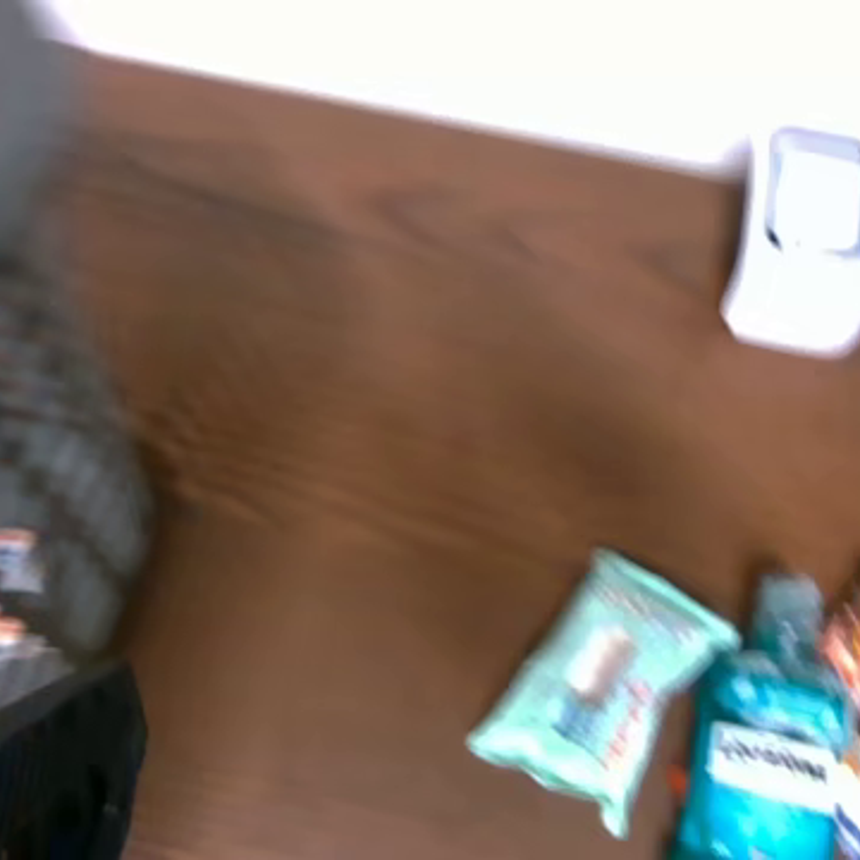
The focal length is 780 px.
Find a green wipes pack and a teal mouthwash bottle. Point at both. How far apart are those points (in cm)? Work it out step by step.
Green wipes pack: at (634, 643), depth ~ 38.6 cm
Teal mouthwash bottle: at (772, 708), depth ~ 36.7 cm
Difference across the image ~ 6.8 cm
Depth difference = 38.6 - 36.7 = 1.9 cm
Total distance = sqrt(difference across the image**2 + depth difference**2) = sqrt(6.8**2 + 1.9**2) = 7.1 cm
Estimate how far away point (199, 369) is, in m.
0.47
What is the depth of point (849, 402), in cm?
52.0
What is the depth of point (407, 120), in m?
0.60
